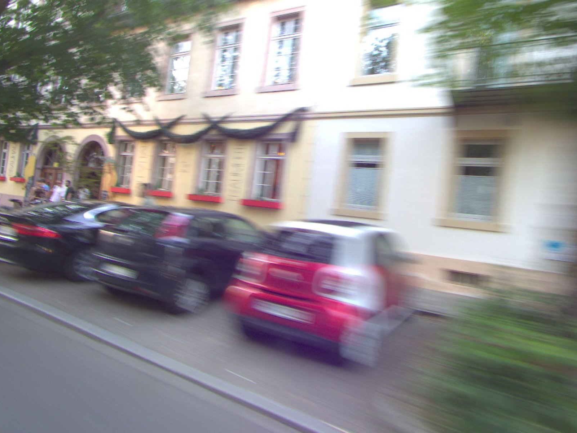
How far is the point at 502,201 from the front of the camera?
7.88 meters

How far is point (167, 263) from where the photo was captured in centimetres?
487

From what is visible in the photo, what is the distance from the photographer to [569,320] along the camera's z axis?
8.53ft

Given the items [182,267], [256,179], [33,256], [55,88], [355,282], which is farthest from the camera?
[256,179]

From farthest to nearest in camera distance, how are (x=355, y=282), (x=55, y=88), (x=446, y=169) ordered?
(x=446, y=169) → (x=55, y=88) → (x=355, y=282)

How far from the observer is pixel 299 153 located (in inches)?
426

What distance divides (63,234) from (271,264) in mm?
3905

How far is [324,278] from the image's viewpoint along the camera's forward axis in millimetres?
3785

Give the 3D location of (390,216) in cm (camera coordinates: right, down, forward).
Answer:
(268, 0, 923)

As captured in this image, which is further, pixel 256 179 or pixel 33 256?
pixel 256 179

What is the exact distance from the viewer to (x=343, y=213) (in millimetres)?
9871

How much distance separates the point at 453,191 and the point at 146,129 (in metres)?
11.7

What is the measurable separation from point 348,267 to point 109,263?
3431 mm

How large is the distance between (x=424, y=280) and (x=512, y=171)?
3132mm

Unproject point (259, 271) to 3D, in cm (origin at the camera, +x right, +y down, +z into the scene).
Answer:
(-33, 62, 419)

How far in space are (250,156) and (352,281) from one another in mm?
8597

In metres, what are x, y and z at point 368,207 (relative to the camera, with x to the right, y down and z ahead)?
(2.22, -0.25, 9.74)

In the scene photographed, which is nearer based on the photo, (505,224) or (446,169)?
(505,224)

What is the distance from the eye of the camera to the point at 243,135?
1157 cm

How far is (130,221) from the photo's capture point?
564cm

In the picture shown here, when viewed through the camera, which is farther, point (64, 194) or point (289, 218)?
point (64, 194)

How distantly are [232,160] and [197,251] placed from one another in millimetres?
7322

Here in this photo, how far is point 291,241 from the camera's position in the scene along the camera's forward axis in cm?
418
